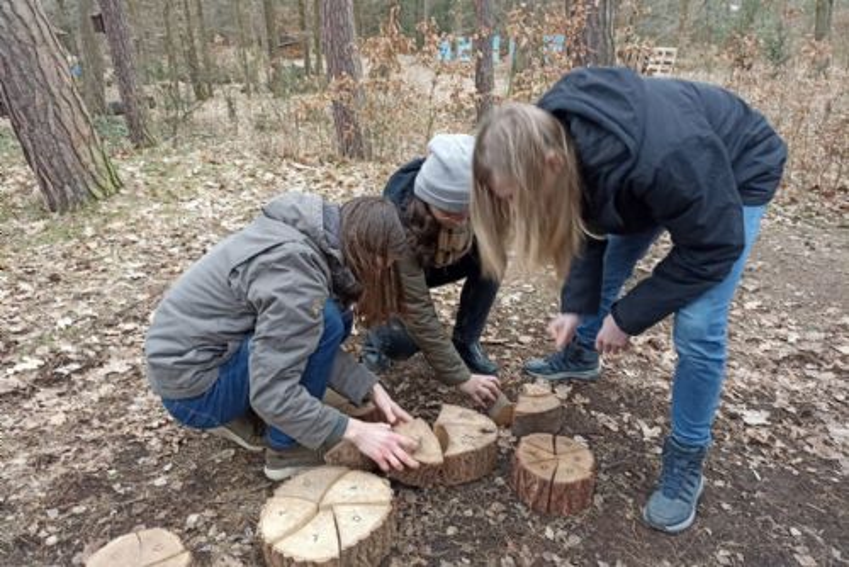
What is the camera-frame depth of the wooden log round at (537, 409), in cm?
257.4
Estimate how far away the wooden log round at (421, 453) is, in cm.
228.1
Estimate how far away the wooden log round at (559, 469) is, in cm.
224.0
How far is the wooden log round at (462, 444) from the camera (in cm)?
235.5
